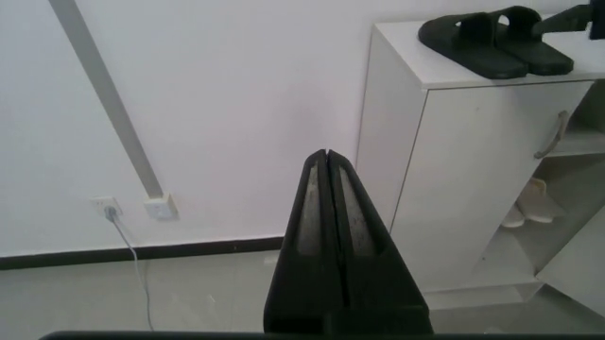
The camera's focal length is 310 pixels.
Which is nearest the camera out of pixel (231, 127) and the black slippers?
The closer one is the black slippers.
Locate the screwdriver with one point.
I can't see the screwdriver here.
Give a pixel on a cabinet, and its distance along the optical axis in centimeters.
(454, 170), 42.4cm
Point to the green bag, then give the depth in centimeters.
The camera can't see the green bag from here.
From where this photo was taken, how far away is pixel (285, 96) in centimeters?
Pixel (285, 96) sits about 58.6cm away.
